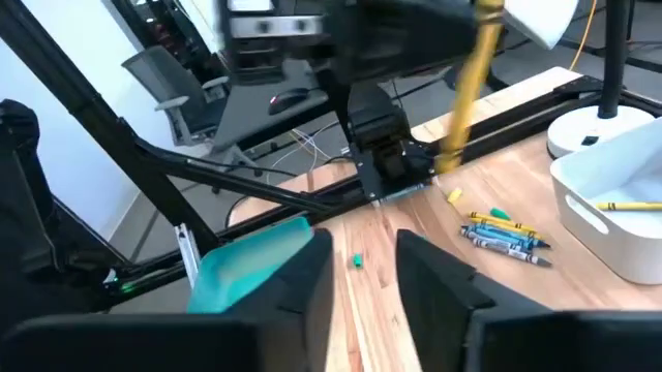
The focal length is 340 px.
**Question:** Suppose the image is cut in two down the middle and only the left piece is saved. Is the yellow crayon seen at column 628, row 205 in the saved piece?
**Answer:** No.

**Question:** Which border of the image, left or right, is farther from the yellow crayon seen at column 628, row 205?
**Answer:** Left.

